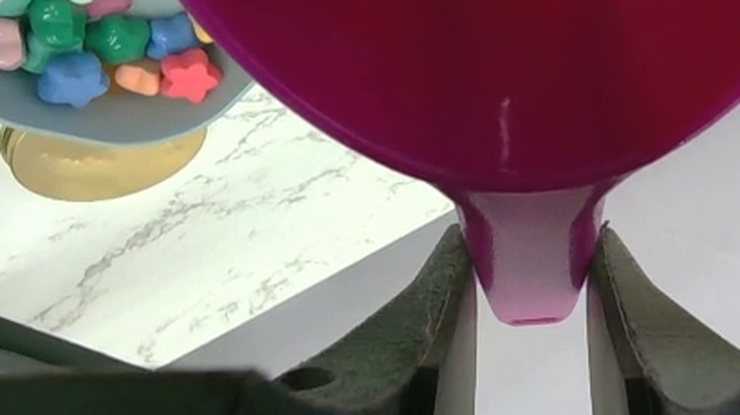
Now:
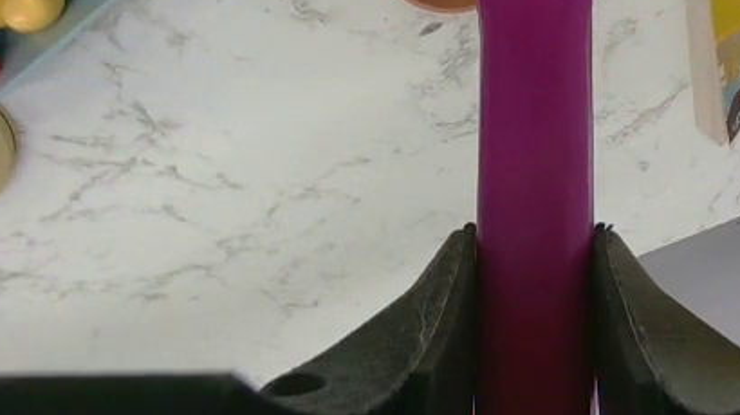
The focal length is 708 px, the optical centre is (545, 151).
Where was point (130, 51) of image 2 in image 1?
hidden
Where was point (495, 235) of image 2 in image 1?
moved
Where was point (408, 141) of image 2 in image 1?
hidden
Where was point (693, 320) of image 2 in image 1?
on the gripper
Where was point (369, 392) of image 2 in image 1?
on the gripper
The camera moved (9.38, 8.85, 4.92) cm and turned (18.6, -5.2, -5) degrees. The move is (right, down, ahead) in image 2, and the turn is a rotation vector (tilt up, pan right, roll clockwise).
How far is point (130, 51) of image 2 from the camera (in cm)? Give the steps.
Same point in image 1: hidden, so can't triangulate
Estimated depth ≈ 31.3 cm
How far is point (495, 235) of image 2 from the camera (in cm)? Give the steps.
Same point in image 1: it moved, so can't triangulate
Estimated depth ≈ 13.1 cm
